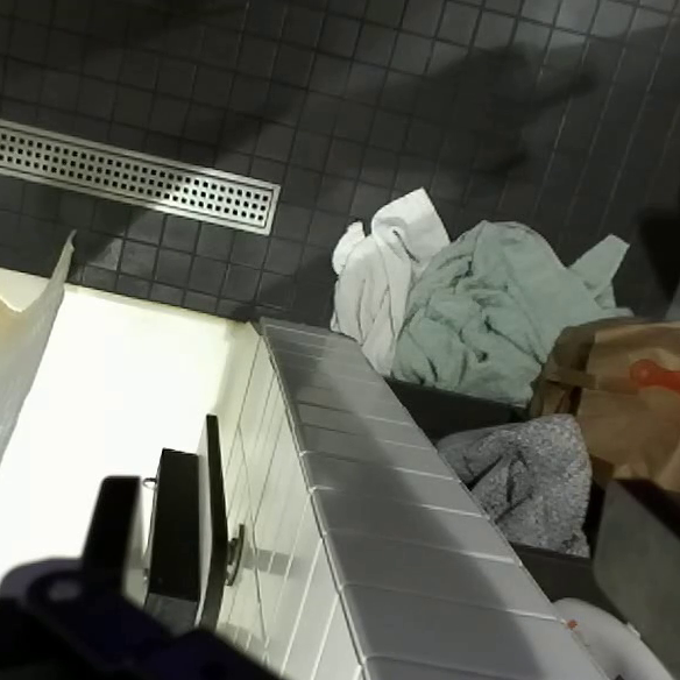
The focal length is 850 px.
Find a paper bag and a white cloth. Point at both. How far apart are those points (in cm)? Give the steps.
Paper bag: at (628, 370), depth ≈ 102.5 cm
White cloth: at (380, 260), depth ≈ 123.3 cm
Offset across the image ≈ 31.0 cm
Depth offset = 123.3 - 102.5 = 20.8 cm
Total distance = √(offset across the image² + depth offset²) = √(31.0² + 20.8²) = 37.3 cm
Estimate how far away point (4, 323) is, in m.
1.234
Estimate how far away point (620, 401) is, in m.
1.032
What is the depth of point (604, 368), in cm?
104.3
